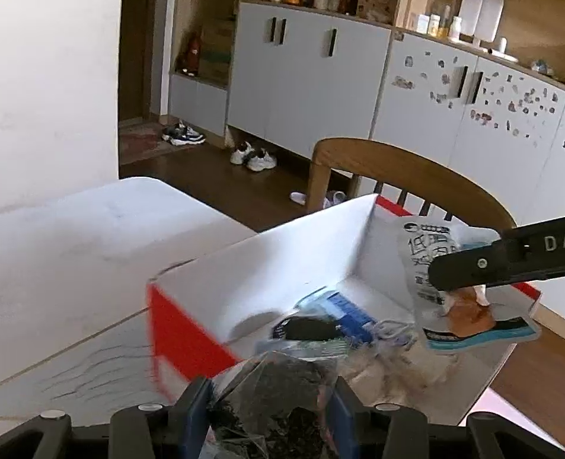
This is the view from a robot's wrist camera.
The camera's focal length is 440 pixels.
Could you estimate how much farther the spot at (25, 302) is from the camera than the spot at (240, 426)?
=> around 0.27 metres
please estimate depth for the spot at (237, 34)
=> around 2.42 metres
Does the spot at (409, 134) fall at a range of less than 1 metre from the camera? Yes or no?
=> no
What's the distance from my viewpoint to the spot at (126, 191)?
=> around 0.61 metres
